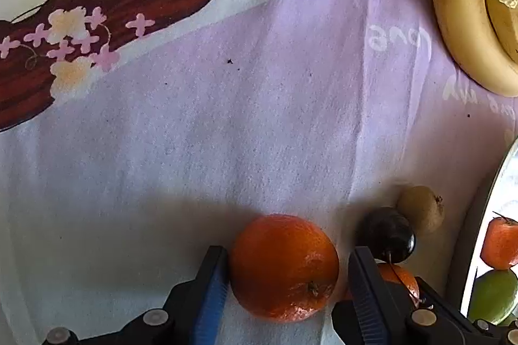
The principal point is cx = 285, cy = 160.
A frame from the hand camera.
Q: What are the coordinates, in centimetres, of the dark cherry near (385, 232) in a camera-centered frame with axes x right, y down, z forward?
A: (4.4, 2.7, 14.1)
Q: Using a camera-centered coordinate system with x right, y down, z forward, where is the tangerine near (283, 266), in centimetres?
A: (-0.1, 3.2, 10.8)
